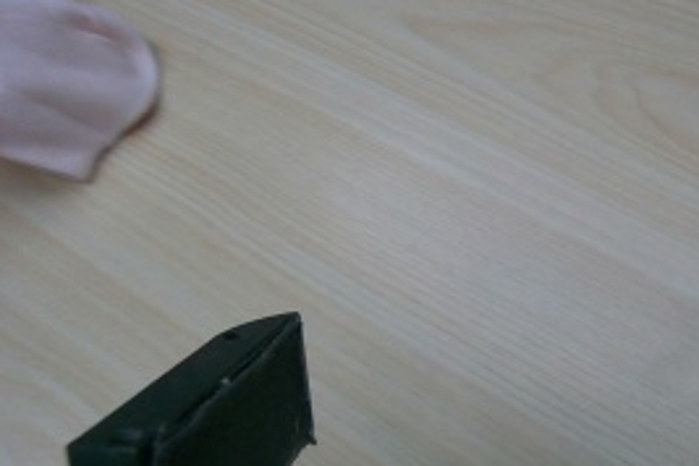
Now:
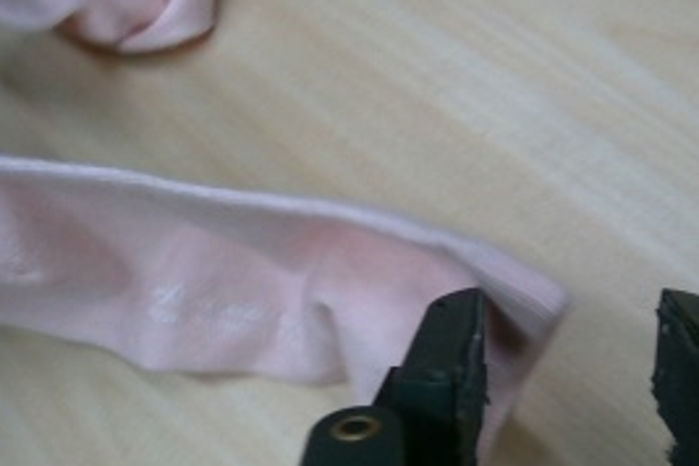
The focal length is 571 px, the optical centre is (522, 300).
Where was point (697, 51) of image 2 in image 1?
[476, 32]
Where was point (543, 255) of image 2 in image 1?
[353, 181]
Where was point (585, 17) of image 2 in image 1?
[386, 14]
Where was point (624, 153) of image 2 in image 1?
[420, 104]
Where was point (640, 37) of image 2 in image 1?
[431, 26]
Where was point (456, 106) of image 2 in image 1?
[278, 81]
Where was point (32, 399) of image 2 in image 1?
out of view
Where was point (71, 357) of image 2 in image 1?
out of view
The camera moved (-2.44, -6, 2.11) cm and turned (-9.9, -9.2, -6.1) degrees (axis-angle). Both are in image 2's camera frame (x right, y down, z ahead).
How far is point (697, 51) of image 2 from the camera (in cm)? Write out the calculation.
In image 1: (476, 32)
Lens distortion: small
Corrected for the turn = (476, 32) rotated by (9.9, 9.2, 6.1) degrees = (606, -101)
Shift in y = -101 − 51 = -152 px
Pixels from centre = -101 − 300 = -401 px
Depth = (focal length × move down − pixels from centre × move ahead) ÷ shift = (571 × (-6) − (-401) × 2.11) ÷ (-152) = (-3426 − (-846.11)) ÷ (-152) = -2579.89 ÷ (-152) = 17.0 cm
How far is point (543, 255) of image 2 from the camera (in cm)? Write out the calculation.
In image 1: (353, 181)
Lens distortion: small
Corrected for the turn = (353, 181) rotated by (9.9, 9.2, 6.1) degrees = (462, 66)
Shift in y = 66 − 255 = -189 px
Pixels from centre = 66 − 300 = -234 px
Depth = (focal length × move down − pixels from centre × move ahead) ÷ shift = (571 × (-6) − (-234) × 2.11) ÷ (-189) = (-3426 − (-493.74)) ÷ (-189) = -2932.26 ÷ (-189) = 15.5 cm
